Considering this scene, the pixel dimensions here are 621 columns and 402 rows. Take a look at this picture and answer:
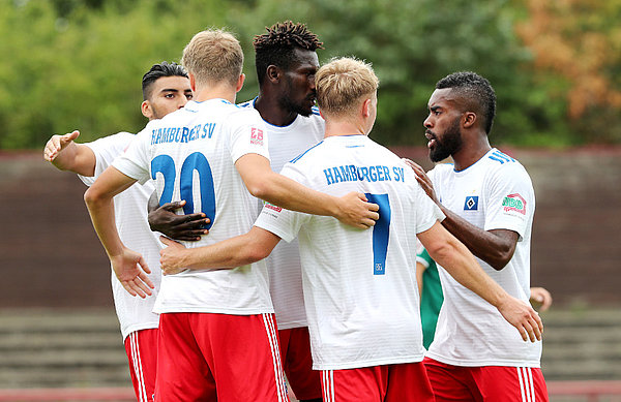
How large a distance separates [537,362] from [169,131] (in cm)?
243

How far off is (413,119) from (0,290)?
13.6 m

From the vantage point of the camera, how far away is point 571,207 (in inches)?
1251

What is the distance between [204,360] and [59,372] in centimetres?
2189

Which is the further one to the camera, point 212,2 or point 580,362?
point 212,2

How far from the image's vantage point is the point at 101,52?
41781 mm

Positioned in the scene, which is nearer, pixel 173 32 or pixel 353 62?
pixel 353 62

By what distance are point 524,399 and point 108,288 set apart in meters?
24.2

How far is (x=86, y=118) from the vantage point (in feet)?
134

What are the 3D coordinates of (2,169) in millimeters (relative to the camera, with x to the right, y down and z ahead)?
(-5937, -599, 32594)

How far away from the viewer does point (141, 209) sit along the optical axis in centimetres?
1027

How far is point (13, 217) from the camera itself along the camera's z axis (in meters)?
32.4

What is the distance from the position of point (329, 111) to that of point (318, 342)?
1.14 metres

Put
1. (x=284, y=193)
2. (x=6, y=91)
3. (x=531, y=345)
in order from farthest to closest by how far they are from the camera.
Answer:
(x=6, y=91), (x=531, y=345), (x=284, y=193)

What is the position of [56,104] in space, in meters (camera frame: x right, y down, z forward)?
(-6.16, -2.33, 41.00)

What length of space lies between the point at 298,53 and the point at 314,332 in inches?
68.5

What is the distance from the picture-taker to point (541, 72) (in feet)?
153

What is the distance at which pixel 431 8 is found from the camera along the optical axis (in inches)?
1649

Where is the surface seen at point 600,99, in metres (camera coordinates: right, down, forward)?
(8.07, -2.82, 46.97)

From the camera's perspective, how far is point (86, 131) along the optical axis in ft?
132

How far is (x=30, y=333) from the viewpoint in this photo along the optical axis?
102 ft

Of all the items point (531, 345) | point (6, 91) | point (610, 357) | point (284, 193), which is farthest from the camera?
point (6, 91)
